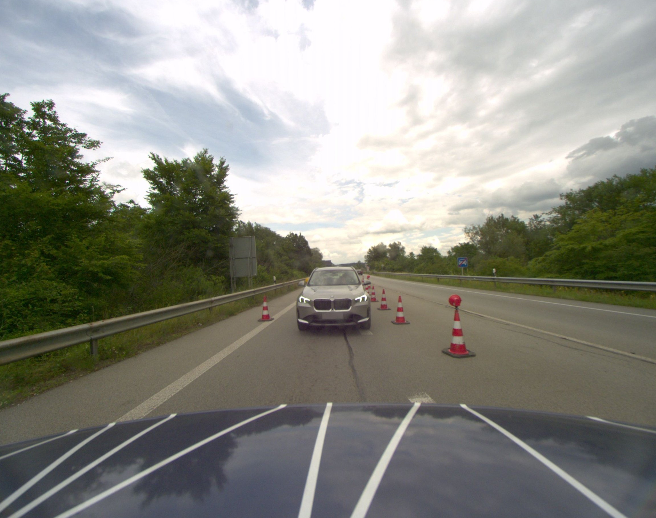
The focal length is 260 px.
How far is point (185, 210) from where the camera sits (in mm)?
14825

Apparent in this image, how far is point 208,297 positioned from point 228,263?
4.42 m

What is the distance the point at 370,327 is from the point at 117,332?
5302 millimetres

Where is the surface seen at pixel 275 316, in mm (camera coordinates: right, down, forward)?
(-1954, 2156, 9567)

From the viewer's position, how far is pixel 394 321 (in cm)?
795

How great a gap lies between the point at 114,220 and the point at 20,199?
6.40ft

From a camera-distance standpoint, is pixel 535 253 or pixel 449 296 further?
pixel 535 253

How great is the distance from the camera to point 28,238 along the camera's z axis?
7464 millimetres

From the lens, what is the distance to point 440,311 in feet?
30.8

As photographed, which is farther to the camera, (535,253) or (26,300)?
(535,253)

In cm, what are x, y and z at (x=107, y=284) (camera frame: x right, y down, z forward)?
(-556, 66, 658)

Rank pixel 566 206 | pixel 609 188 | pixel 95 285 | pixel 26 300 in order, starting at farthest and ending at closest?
pixel 566 206, pixel 609 188, pixel 95 285, pixel 26 300

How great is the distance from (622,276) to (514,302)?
6255 mm

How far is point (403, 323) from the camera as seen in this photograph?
7003 mm

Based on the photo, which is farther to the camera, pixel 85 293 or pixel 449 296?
pixel 449 296

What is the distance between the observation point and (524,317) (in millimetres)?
7837

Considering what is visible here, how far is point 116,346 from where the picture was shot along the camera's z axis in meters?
5.09

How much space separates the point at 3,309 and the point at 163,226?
34.8 feet

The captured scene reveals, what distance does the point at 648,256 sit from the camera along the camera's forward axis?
1426 cm

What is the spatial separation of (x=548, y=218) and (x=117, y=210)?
6804 centimetres

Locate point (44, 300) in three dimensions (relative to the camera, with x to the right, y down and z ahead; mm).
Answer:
(-5558, 826, 5110)

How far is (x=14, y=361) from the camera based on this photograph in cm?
343

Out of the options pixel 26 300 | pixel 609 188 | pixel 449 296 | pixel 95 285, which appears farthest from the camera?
pixel 609 188
